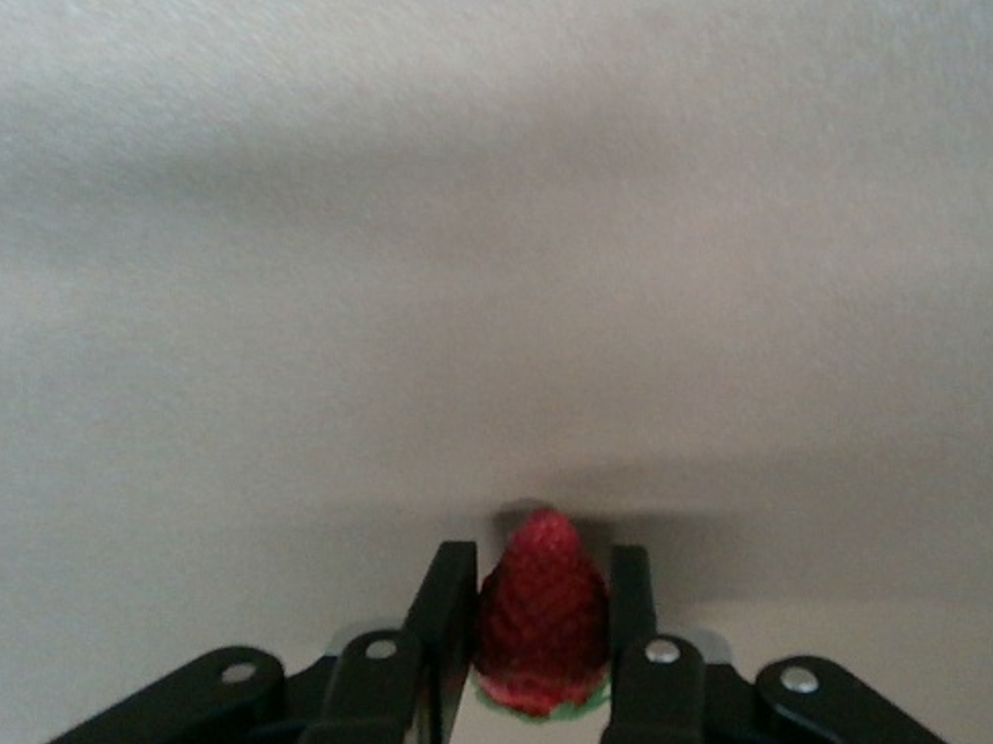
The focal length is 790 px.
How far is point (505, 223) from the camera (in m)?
0.143
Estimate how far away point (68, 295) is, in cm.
15.2
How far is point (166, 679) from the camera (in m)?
0.108
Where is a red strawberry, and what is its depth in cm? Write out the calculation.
Position in the image: (540, 655)
Edge pixels: (541, 509), (541, 716)
Apparent span = 716 - 509 = 207 px
Real span ≈ 3.8 cm
Distance = focal length * real span / apparent span = 790 * 3.8 / 207 = 14.5 cm
